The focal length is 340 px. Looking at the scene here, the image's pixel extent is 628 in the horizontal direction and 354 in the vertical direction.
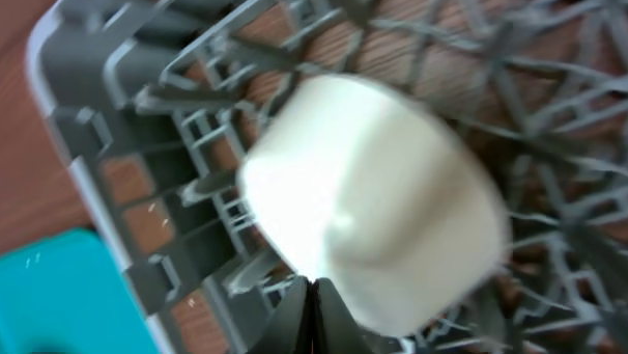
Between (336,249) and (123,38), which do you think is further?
(123,38)

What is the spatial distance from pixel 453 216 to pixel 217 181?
4.81 inches

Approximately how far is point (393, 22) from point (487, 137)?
8.8 centimetres

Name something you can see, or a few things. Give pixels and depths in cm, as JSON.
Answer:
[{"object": "blurred cup", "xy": [380, 194], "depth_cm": 11.2}]

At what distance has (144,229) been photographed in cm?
31.2

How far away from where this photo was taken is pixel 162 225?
0.303 m

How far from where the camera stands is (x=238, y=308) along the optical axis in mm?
234

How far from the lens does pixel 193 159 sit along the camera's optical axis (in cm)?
25.4

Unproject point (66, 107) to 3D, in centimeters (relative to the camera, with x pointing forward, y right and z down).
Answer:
(18.5, -13.8, -3.9)

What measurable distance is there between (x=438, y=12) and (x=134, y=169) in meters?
0.274

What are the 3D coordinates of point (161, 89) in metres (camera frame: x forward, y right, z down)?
(0.171, -0.078, -0.045)

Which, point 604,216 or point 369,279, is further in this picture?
point 604,216

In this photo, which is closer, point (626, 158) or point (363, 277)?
point (363, 277)

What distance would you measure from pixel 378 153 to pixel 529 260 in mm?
152

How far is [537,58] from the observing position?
181 mm

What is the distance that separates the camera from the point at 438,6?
18.9 centimetres

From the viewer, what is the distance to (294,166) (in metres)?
0.124

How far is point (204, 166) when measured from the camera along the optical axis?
0.255m
